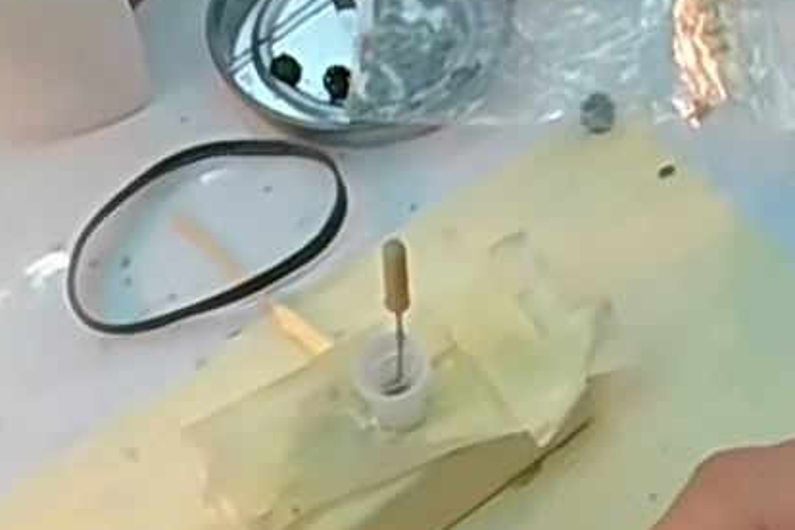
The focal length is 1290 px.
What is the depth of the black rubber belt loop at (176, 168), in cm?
31.5
